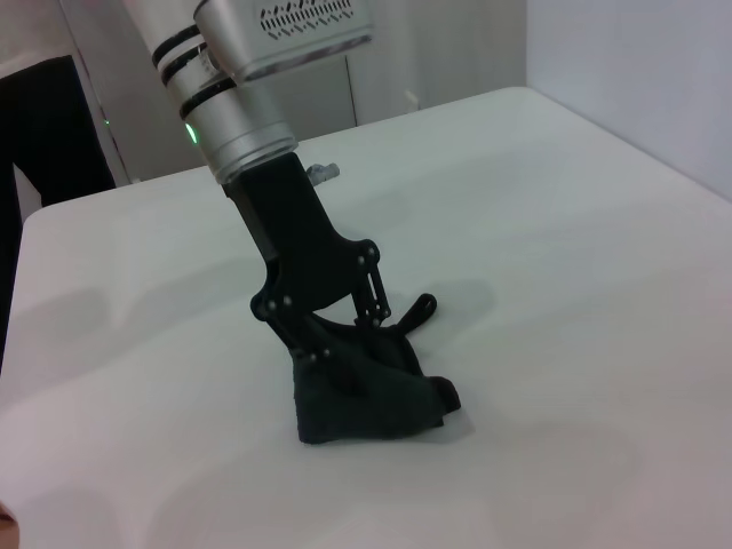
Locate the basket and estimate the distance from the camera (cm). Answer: Basket not found
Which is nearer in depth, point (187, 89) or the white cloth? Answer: Not in this picture
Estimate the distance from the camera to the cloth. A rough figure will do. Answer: 41 centimetres
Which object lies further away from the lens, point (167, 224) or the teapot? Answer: Not in view
